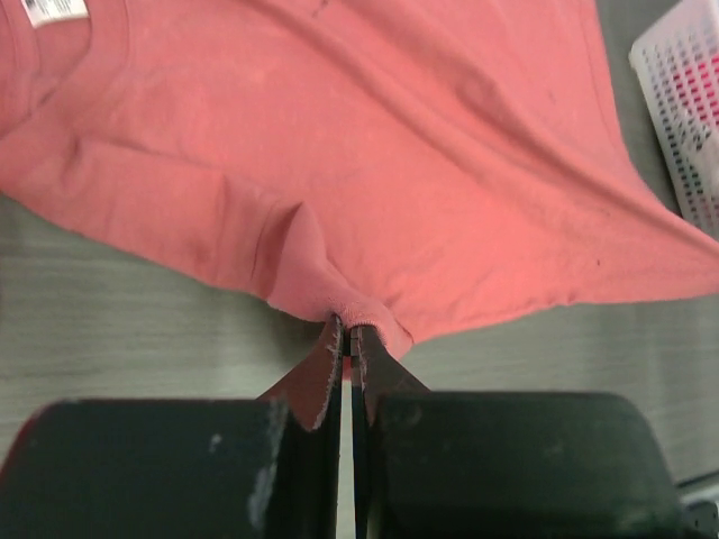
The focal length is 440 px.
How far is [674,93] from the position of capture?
50.5cm

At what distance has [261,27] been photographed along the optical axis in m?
0.303

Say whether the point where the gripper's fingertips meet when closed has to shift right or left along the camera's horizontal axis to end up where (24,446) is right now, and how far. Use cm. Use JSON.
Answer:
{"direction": "left", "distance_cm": 2.1}

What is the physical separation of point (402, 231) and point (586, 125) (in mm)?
272

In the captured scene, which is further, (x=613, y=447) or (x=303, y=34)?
(x=303, y=34)

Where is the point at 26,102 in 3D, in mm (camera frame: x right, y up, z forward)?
(-177, 90, 231)

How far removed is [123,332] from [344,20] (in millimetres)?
269

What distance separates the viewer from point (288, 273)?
27.8 centimetres

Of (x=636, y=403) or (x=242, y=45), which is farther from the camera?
(x=636, y=403)

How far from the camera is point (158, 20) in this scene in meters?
0.270

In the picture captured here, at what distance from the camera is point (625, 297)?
0.439 metres

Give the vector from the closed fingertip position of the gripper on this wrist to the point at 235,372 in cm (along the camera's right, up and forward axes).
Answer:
(-7.8, -4.7, 13.7)

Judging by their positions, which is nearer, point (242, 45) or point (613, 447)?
point (613, 447)

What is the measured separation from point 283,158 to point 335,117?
0.179 ft

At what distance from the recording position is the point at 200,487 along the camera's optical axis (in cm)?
3.0

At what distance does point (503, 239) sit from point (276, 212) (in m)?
0.212

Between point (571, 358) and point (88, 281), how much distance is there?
1.376ft

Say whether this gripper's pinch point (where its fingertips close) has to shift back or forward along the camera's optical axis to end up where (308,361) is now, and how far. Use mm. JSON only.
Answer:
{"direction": "back", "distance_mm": 47}

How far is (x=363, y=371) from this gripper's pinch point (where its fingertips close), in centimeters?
5.4

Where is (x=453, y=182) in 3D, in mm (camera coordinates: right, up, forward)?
(79, 76, 376)

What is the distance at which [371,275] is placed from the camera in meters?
0.334

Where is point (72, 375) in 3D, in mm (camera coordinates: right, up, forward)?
(-161, -58, 244)

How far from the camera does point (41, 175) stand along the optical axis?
9.19 inches

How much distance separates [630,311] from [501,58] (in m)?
0.310

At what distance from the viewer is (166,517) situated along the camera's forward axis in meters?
0.029

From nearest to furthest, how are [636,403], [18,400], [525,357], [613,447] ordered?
[613,447] < [18,400] < [525,357] < [636,403]

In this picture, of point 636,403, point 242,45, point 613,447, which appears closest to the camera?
point 613,447
